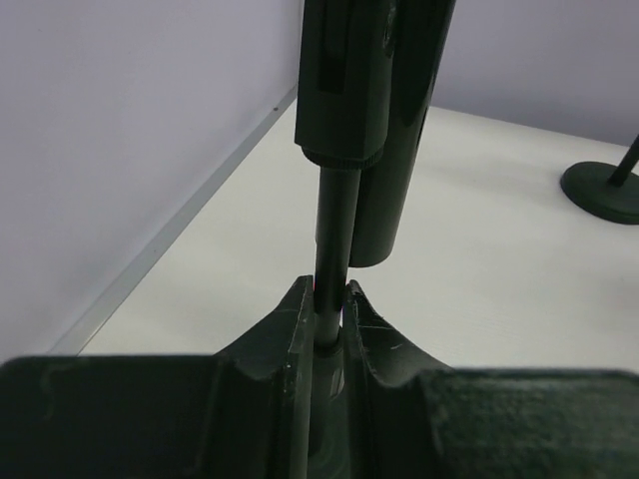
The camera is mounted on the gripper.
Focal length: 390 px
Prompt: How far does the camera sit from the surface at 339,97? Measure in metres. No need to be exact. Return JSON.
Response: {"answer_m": 0.09}

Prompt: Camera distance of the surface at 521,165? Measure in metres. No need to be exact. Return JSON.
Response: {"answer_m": 0.55}

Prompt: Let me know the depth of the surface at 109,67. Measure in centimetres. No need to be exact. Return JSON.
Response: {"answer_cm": 31}

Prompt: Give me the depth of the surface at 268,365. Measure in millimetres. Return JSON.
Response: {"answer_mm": 71}

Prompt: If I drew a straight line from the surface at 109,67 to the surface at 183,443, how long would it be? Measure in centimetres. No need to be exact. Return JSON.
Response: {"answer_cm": 36}

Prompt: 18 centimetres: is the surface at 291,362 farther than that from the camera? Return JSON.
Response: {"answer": false}

